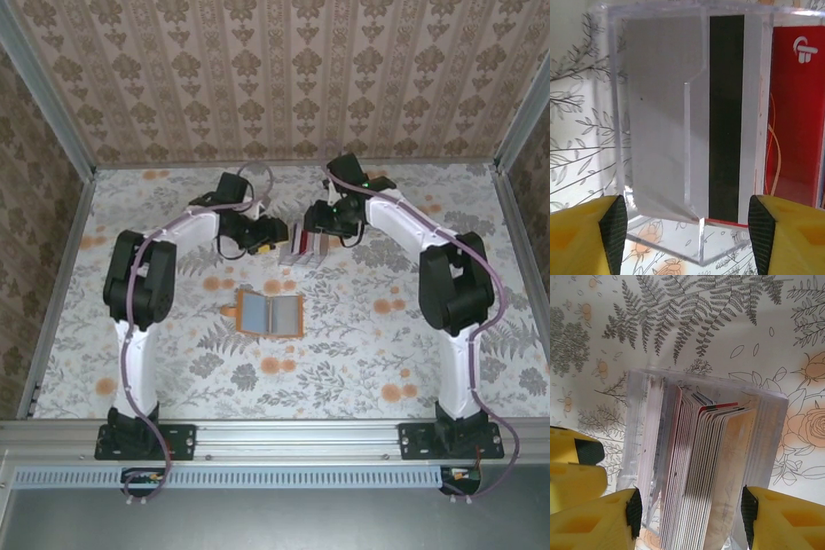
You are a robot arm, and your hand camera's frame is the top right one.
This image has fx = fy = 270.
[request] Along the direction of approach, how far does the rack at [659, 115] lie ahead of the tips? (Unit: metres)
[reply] 0.034 metres more.
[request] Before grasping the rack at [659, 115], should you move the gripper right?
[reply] Nope
